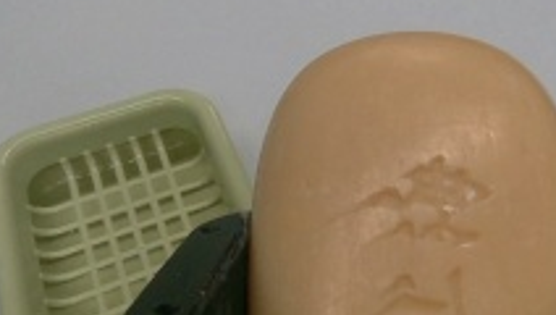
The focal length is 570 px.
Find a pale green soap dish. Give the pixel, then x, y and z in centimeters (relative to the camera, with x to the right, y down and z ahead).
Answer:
(114, 221), at (-5.9, 2.4, 21.9)

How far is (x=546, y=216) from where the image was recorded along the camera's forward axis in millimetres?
76

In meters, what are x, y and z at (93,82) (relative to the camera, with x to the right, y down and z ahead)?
(-0.083, -0.033, 0.282)

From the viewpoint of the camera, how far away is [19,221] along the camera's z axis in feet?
0.685

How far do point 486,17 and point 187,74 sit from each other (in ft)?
0.500

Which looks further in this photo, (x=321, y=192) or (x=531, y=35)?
(x=531, y=35)

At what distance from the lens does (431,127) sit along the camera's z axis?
3.22 inches

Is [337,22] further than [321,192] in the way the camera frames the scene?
Yes

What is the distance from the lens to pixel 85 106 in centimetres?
27.4

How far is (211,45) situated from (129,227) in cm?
11.2

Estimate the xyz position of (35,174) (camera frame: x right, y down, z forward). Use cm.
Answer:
(-8.8, 0.7, 22.6)

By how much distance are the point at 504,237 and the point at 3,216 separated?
18.0 cm

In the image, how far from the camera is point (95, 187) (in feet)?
0.748

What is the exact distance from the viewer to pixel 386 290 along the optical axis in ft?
0.241

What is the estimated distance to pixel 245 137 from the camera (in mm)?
256

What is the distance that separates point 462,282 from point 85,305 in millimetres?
158

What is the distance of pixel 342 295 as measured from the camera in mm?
74

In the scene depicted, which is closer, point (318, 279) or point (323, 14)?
point (318, 279)
